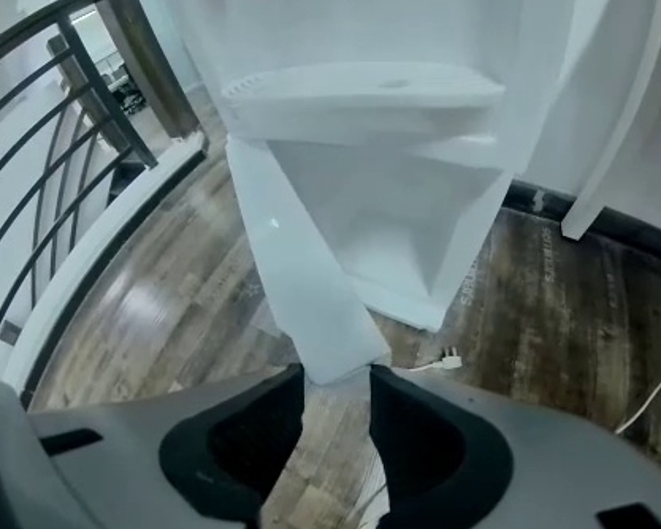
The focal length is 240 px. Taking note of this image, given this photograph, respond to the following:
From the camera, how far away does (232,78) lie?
18.8 cm

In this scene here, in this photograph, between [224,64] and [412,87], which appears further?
[224,64]

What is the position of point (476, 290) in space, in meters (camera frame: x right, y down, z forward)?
(0.328, 0.063, 0.487)

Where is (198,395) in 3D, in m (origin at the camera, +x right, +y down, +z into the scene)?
(-0.042, 0.042, 0.067)

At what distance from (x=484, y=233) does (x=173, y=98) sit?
1473mm

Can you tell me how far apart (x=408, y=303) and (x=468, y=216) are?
0.261 m

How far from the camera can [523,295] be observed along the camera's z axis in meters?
0.451

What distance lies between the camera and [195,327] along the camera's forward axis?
1.937 ft

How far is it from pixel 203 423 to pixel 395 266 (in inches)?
18.25

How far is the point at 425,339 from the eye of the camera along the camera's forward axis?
0.460 meters

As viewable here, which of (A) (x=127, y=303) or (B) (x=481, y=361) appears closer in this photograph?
(B) (x=481, y=361)

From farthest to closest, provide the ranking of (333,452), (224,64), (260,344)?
1. (260,344)
2. (333,452)
3. (224,64)

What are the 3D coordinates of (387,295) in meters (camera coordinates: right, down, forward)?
(0.116, 0.064, 0.477)

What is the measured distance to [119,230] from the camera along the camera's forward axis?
866 mm

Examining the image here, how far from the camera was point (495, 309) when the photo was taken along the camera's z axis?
455 millimetres

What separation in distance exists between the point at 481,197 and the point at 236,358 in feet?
1.840

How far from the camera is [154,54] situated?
754mm

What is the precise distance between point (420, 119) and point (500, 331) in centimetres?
48.9

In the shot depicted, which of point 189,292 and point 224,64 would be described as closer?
point 224,64

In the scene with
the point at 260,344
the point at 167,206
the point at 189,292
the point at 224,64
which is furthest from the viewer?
the point at 167,206

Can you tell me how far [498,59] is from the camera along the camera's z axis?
91 millimetres

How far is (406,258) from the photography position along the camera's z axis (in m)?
0.482

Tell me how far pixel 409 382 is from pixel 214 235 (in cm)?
82.4
